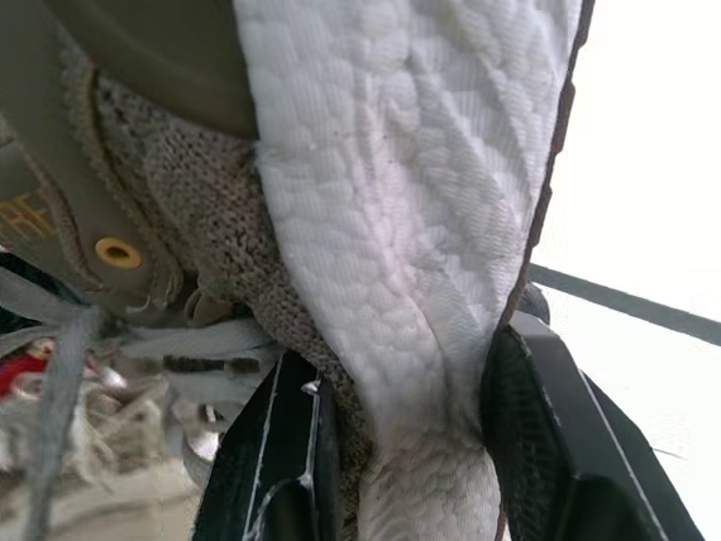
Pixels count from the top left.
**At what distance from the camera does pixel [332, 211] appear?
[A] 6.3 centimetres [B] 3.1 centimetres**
A

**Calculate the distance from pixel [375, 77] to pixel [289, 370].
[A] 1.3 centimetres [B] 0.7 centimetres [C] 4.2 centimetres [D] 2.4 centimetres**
C

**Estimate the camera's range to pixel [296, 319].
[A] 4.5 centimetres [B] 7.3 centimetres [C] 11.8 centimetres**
B

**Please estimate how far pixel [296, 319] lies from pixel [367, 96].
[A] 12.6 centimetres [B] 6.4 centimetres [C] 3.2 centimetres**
C

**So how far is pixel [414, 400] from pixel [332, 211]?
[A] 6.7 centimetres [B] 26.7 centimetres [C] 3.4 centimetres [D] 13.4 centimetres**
C

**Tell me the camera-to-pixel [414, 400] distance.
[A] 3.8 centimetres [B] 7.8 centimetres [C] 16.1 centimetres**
B

